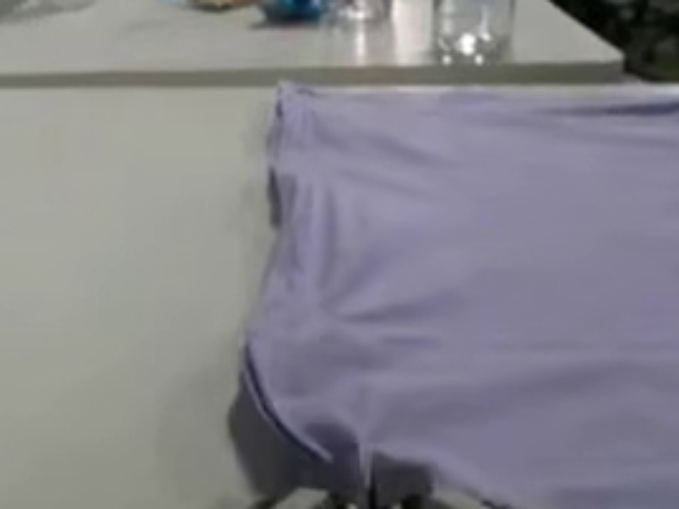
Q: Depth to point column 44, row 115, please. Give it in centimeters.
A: Its depth is about 55.4 cm.
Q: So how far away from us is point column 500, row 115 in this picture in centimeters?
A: 54.2 cm from the camera.
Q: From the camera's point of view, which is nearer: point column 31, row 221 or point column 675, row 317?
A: Point column 675, row 317.
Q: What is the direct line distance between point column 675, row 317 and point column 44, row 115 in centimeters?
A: Somewhere around 41.7 cm.
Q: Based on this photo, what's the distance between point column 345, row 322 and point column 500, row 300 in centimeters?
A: Looks like 6.8 cm.
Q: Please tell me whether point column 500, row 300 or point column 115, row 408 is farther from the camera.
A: Probably point column 500, row 300.
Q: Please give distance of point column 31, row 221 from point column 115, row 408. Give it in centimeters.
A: About 16.7 cm, straight-line.
